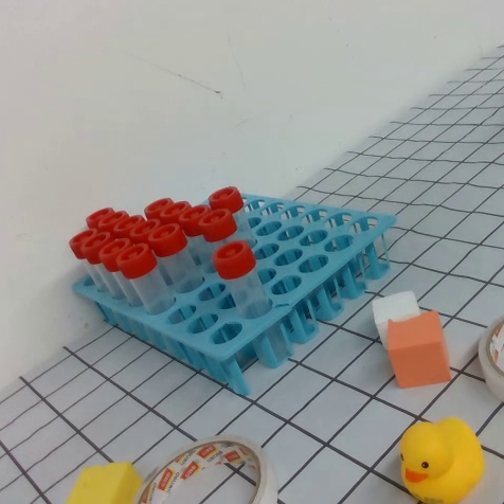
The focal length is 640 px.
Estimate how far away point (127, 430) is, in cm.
49.3
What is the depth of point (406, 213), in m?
0.648
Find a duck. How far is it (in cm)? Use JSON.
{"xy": [439, 462], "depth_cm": 33.4}
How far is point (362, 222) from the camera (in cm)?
55.5
